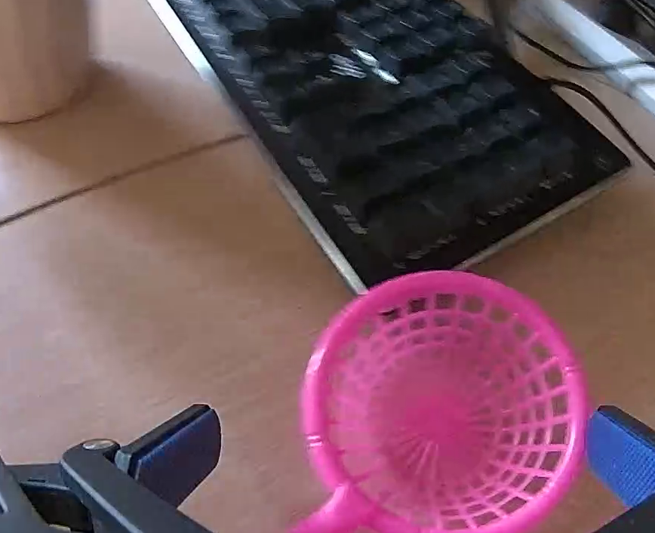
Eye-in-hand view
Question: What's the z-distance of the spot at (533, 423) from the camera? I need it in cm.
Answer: 13.3 cm.

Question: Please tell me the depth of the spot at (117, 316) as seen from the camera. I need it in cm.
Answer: 18.8 cm.

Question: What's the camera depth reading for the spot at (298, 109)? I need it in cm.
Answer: 22.3 cm.

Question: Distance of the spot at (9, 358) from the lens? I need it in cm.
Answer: 17.3 cm.

